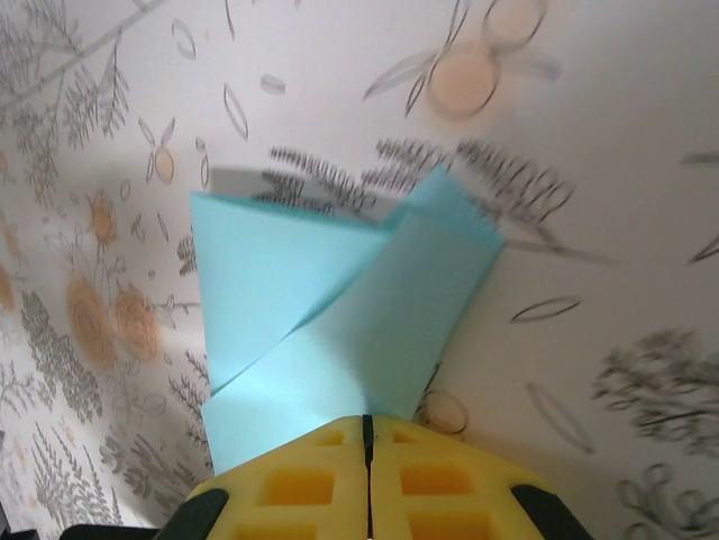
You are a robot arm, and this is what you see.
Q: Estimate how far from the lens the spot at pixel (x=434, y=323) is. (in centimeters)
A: 8.1
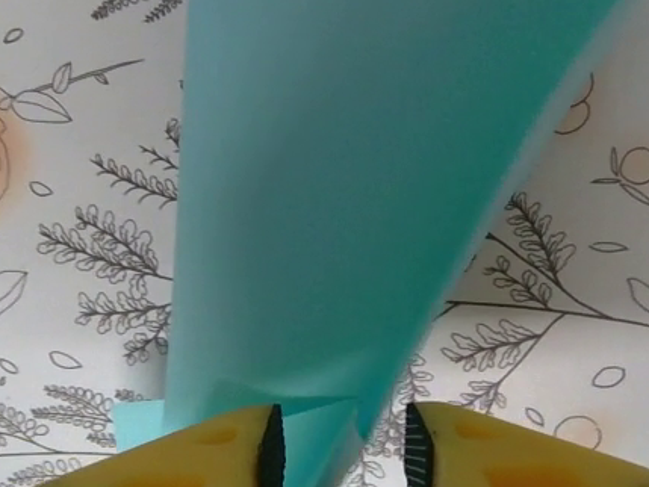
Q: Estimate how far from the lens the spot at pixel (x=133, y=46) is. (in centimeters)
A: 11.0
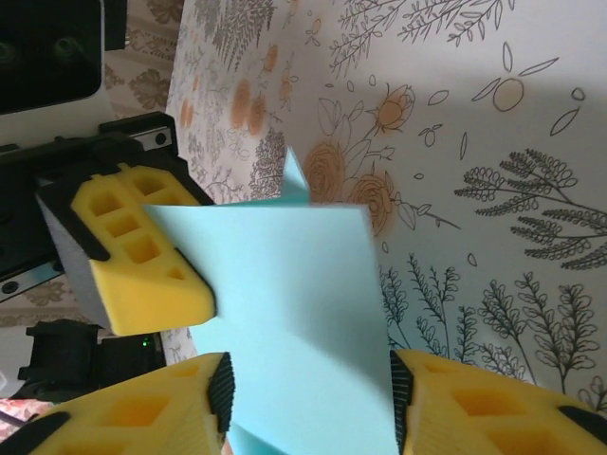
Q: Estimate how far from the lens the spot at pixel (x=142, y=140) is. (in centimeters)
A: 17.6
